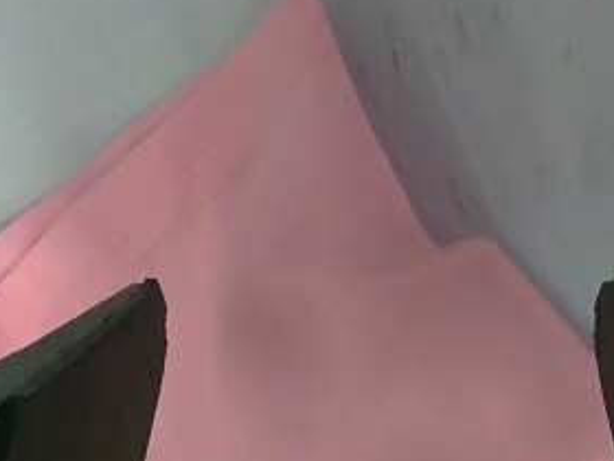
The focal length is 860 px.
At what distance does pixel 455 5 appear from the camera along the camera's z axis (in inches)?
6.41

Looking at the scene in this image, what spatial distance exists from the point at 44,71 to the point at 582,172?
0.12 metres

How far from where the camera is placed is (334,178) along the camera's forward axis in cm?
18.0

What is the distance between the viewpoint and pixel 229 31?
7.09 inches

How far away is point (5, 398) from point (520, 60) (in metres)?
0.11

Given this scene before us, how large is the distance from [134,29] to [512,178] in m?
0.09

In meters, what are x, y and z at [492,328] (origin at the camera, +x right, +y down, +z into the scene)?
(0.038, 0.020, 0.178)

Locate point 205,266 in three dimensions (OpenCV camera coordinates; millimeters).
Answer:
(-23, 8, 196)

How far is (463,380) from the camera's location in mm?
183

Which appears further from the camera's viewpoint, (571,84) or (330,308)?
(330,308)

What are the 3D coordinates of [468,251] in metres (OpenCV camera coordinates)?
(0.033, 0.004, 0.175)

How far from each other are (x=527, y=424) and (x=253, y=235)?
0.234ft

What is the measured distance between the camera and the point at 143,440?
140 mm

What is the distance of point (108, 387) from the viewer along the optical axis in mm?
123

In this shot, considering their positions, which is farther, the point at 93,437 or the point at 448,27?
the point at 448,27

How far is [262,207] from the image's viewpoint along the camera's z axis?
7.39 inches

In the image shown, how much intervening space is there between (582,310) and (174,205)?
0.09 metres

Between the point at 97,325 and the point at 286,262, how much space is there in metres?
0.07

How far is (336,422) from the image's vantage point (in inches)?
7.70

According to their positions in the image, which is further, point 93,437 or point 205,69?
point 205,69

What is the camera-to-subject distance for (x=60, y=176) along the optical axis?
204mm

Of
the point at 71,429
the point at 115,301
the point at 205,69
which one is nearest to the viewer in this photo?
the point at 71,429

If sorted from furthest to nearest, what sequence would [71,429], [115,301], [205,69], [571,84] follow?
[205,69] > [571,84] > [115,301] > [71,429]
